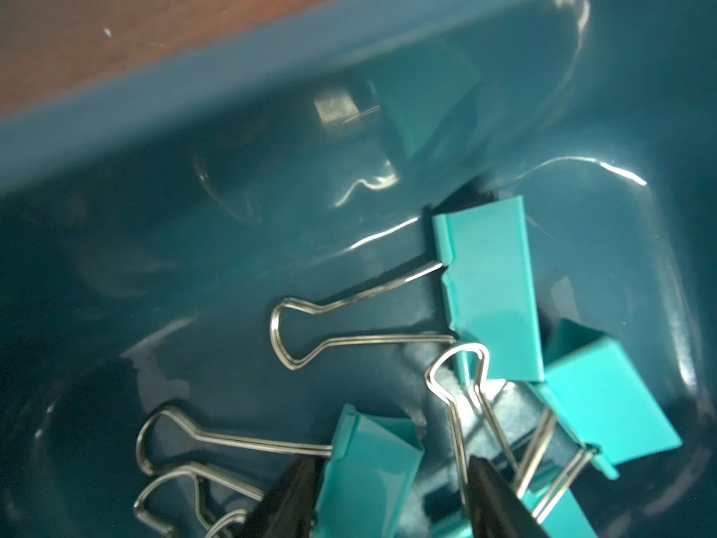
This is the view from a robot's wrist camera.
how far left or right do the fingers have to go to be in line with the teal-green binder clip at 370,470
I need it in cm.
Left 0.5 cm.
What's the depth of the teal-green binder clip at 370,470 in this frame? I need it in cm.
8.5 cm.
